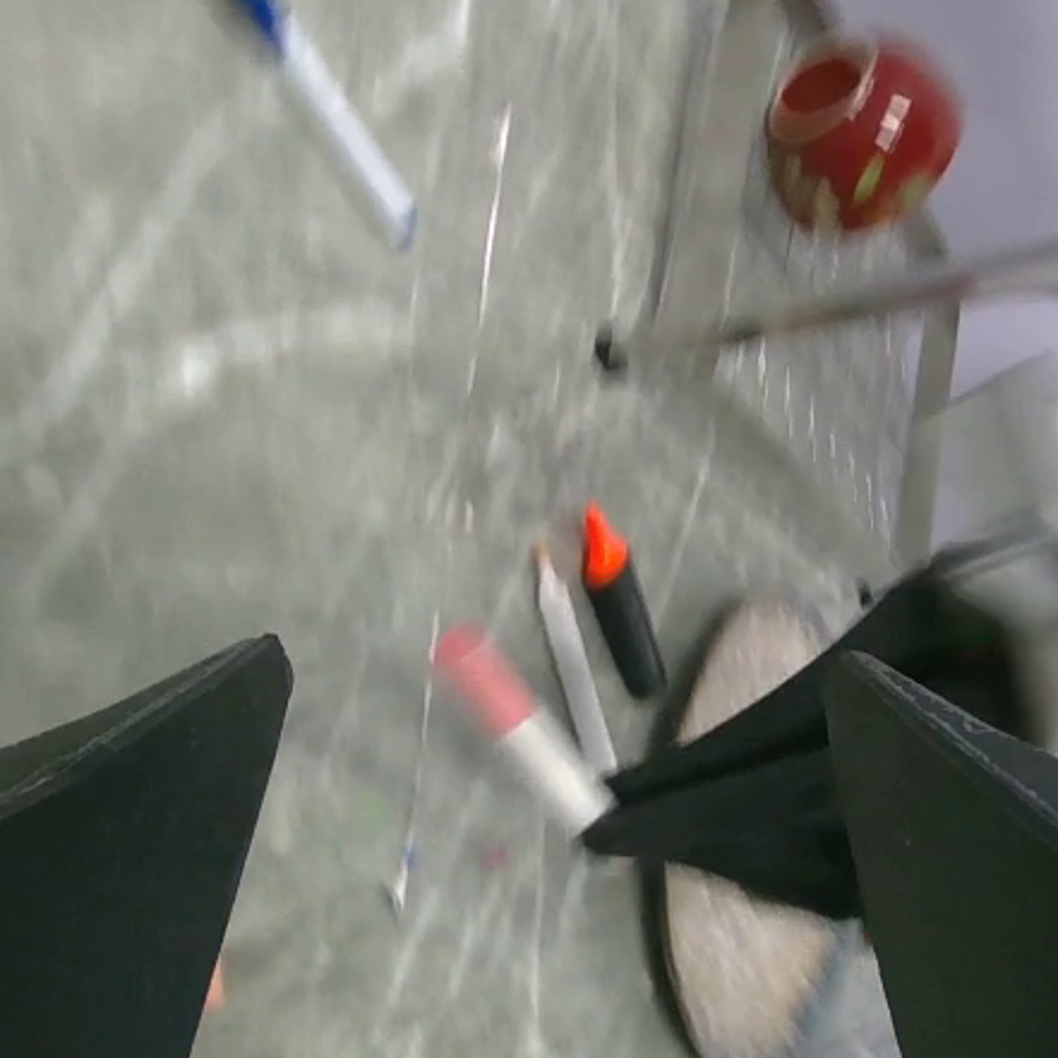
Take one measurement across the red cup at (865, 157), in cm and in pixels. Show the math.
Actual span ~ 9.6 cm
Edges: (859, 45), (869, 227)
Span in pixels = sqrt((869 - 859)**2 + (227 - 45)**2) = 182 px
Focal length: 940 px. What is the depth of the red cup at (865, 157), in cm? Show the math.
Depth = focal length * actual span / span in pixels = 940 * 9.6 / 182 = 49.6 cm
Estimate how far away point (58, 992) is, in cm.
8.8
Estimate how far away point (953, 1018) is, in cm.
9.7
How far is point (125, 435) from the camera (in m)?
0.247
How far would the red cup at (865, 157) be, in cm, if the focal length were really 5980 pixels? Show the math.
Depth = focal length * actual span / span in pixels = 5980 * 9.6 / 182 = 315.4 cm
